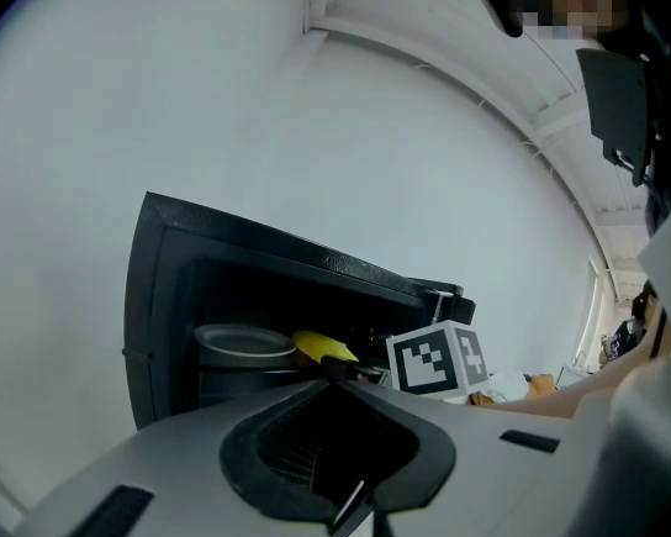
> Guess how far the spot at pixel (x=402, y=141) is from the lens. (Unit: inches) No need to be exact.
Around 25 in.
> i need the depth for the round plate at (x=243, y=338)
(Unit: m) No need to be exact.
Around 0.30 m.
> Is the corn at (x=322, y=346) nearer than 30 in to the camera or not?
Yes.
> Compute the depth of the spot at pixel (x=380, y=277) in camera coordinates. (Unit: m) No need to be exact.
Around 0.21 m.
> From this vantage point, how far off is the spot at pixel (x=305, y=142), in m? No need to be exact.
Around 0.52 m.
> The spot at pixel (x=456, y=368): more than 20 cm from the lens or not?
No.
